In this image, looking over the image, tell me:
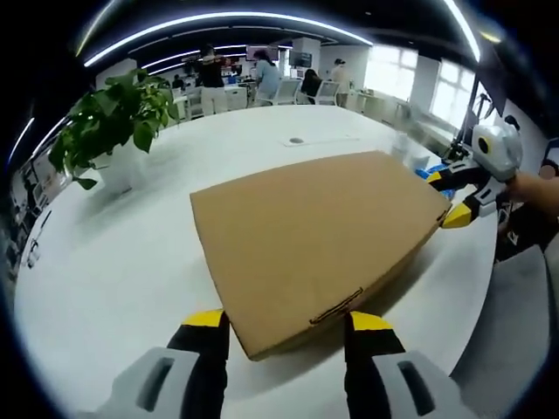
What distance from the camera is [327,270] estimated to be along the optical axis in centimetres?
11.1

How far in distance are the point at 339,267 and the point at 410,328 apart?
158 mm

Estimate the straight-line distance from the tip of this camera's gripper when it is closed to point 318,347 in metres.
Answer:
0.084

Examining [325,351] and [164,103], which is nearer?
[325,351]

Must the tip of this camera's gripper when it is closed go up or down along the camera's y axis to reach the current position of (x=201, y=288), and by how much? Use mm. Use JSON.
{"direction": "down", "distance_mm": 22}

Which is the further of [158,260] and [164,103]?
[164,103]

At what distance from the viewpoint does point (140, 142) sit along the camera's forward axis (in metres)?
0.237

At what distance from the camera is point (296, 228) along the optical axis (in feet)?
0.432

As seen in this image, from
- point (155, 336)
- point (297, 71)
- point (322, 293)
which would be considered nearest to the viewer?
point (322, 293)

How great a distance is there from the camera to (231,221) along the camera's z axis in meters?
0.134

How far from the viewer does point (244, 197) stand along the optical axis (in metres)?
0.152

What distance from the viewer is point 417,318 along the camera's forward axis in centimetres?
16.9

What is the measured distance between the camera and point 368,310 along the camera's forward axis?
18.2 centimetres

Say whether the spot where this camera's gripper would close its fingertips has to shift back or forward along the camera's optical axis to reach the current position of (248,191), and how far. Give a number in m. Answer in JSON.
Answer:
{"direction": "forward", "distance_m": 0.034}

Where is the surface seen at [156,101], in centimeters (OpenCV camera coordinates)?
(-31.5, -30.1, 27.7)

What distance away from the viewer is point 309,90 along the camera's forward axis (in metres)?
2.398

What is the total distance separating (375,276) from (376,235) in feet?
0.120

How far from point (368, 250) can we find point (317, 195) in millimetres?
64

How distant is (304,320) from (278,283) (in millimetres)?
27

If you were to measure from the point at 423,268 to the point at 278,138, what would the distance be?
489 mm

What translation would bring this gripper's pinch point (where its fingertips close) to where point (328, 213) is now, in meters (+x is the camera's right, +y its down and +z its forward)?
(0.035, -0.061, 0.019)

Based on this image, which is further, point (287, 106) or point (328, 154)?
point (287, 106)

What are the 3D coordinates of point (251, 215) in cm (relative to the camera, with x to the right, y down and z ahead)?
(-2.8, -0.9, 13.9)

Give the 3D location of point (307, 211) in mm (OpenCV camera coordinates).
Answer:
(15, -12, 143)

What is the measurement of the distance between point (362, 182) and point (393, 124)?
4.761 metres

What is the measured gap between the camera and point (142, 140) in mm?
241

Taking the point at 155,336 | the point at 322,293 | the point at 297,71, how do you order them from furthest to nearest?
the point at 297,71
the point at 155,336
the point at 322,293
